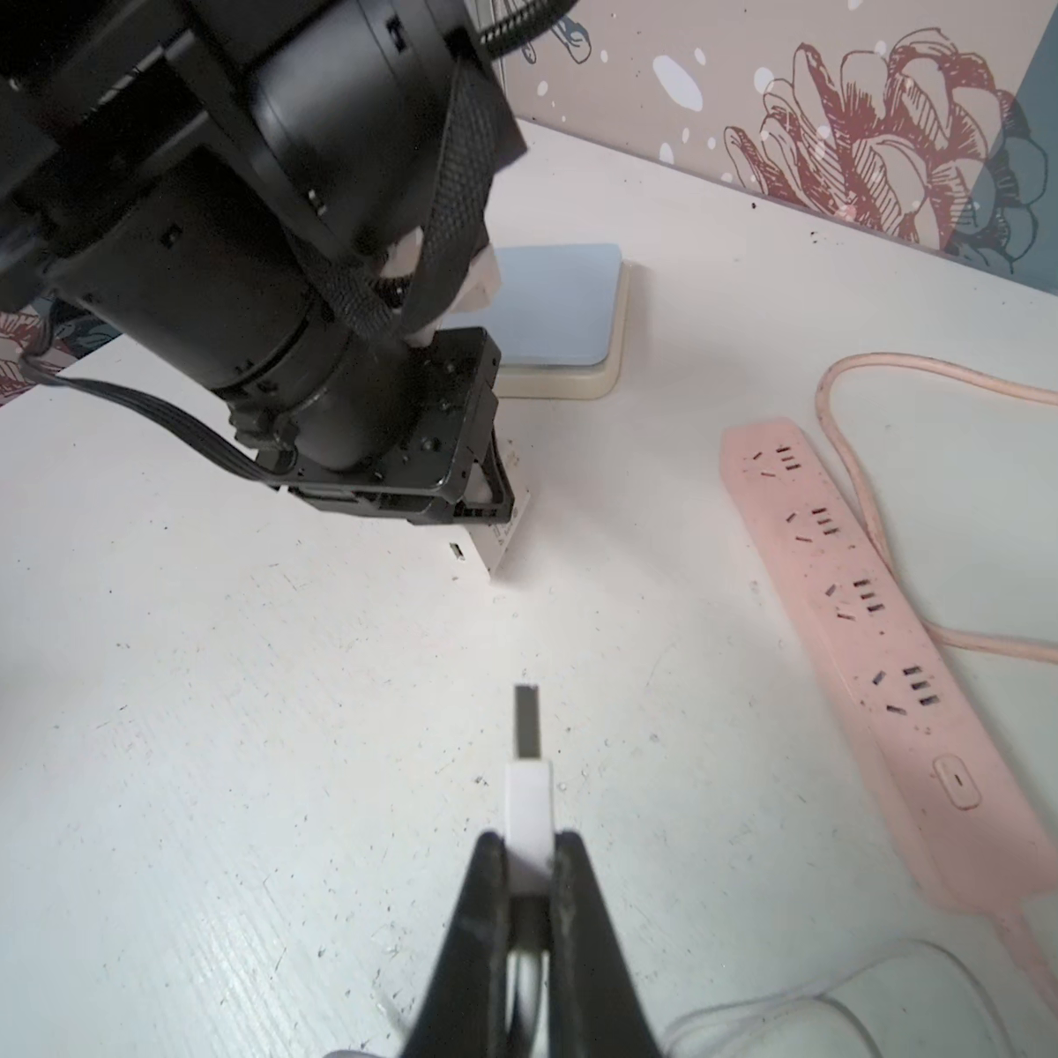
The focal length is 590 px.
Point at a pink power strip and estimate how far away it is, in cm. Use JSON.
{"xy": [975, 846], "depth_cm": 22.0}
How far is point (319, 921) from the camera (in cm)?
26.1
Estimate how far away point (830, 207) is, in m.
0.531
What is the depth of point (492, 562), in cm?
33.2
